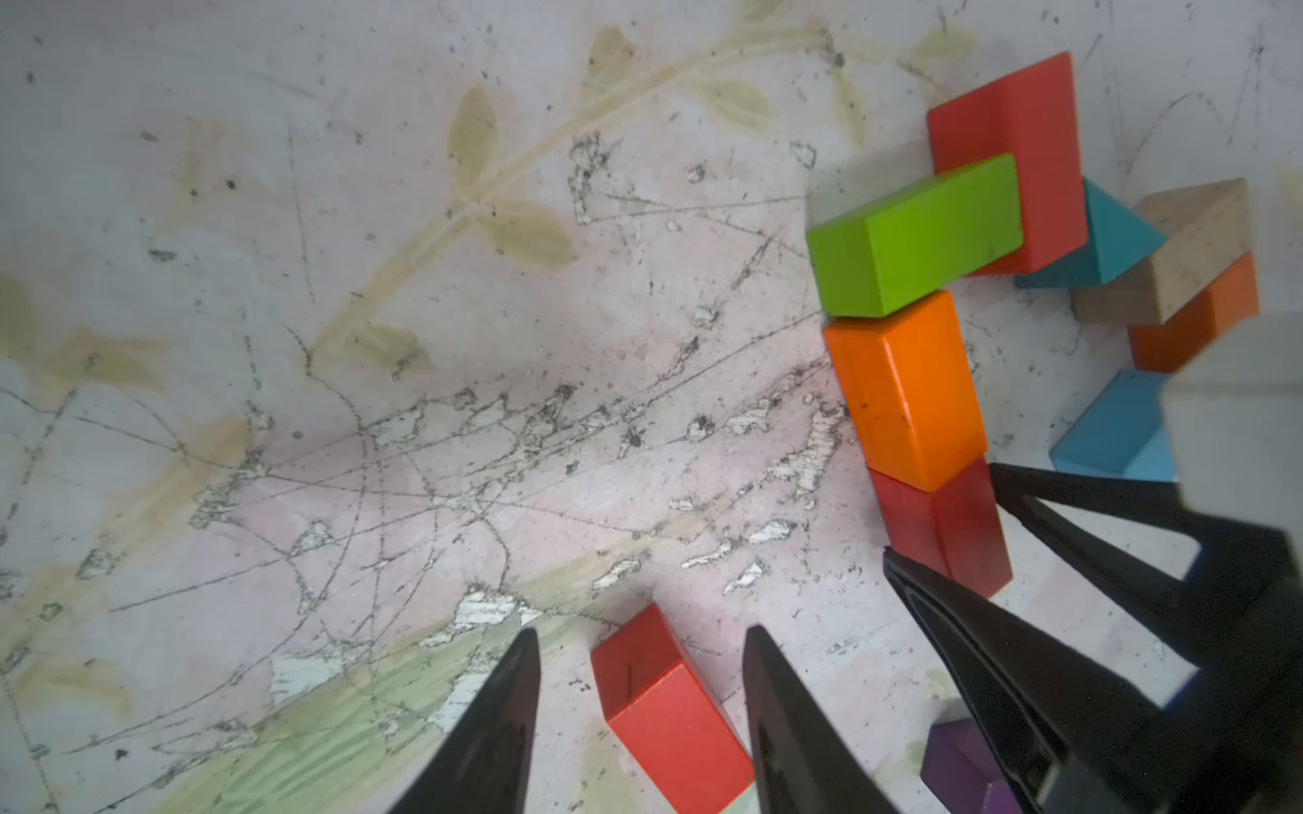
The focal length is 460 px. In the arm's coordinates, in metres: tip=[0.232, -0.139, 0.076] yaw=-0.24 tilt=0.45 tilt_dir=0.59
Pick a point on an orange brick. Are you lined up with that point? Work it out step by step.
Orange brick: pixel (898, 357)
Going straight down, the gripper lands at: (585, 528)
Error right in the image: about 0.096 m
Error up in the image: about 0.054 m
Image right, in the arm's axes = (cos(yaw), sin(yaw)) = (cos(-0.24), sin(-0.24)) = (0.971, -0.238)
Image up, in the arm's axes = (-sin(yaw), cos(yaw)) = (0.238, 0.971)
Move = error right * image right + error up * image up = 0.096 * (0.971, -0.238) + 0.054 * (0.238, 0.971) = (0.106, 0.030) m
Goal = tip + move = (0.232, -0.139) + (0.106, 0.030) = (0.338, -0.109) m
Length of the move = sqrt(0.106^2 + 0.030^2) = 0.110 m
Lined up (within 0.02 m)? 0.110 >= 0.02, so no
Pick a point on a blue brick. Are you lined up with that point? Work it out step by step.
Blue brick: pixel (1115, 442)
Going straight down, the gripper lands at: (585, 528)
Error right in the image: about 0.234 m
Error up in the image: about 0.016 m
Image right, in the arm's axes = (cos(yaw), sin(yaw)) = (cos(-0.24), sin(-0.24)) = (0.971, -0.238)
Image up, in the arm's axes = (-sin(yaw), cos(yaw)) = (0.238, 0.971)
Move = error right * image right + error up * image up = 0.234 * (0.971, -0.238) + 0.016 * (0.238, 0.971) = (0.231, -0.040) m
Goal = tip + move = (0.232, -0.139) + (0.231, -0.040) = (0.463, -0.179) m
Length of the move = sqrt(0.231^2 + (-0.040)^2) = 0.234 m
Lined up (within 0.02 m)? 0.234 >= 0.02, so no
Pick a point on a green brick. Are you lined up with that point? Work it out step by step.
Green brick: pixel (930, 233)
Going straight down, the gripper lands at: (585, 528)
Error right in the image: about 0.103 m
Error up in the image: about 0.091 m
Image right, in the arm's axes = (cos(yaw), sin(yaw)) = (cos(-0.24), sin(-0.24)) = (0.971, -0.238)
Image up, in the arm's axes = (-sin(yaw), cos(yaw)) = (0.238, 0.971)
Move = error right * image right + error up * image up = 0.103 * (0.971, -0.238) + 0.091 * (0.238, 0.971) = (0.122, 0.064) m
Goal = tip + move = (0.232, -0.139) + (0.122, 0.064) = (0.354, -0.075) m
Length of the move = sqrt(0.122^2 + 0.064^2) = 0.138 m
Lined up (within 0.02 m)? 0.138 >= 0.02, so no
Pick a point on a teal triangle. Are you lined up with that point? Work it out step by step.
Teal triangle: pixel (1124, 239)
Going straight down, the gripper lands at: (585, 528)
Error right in the image: about 0.194 m
Error up in the image: about 0.094 m
Image right, in the arm's axes = (cos(yaw), sin(yaw)) = (cos(-0.24), sin(-0.24)) = (0.971, -0.238)
Image up, in the arm's axes = (-sin(yaw), cos(yaw)) = (0.238, 0.971)
Move = error right * image right + error up * image up = 0.194 * (0.971, -0.238) + 0.094 * (0.238, 0.971) = (0.211, 0.045) m
Goal = tip + move = (0.232, -0.139) + (0.211, 0.045) = (0.443, -0.094) m
Length of the move = sqrt(0.211^2 + 0.045^2) = 0.216 m
Lined up (within 0.02 m)? 0.216 >= 0.02, so no
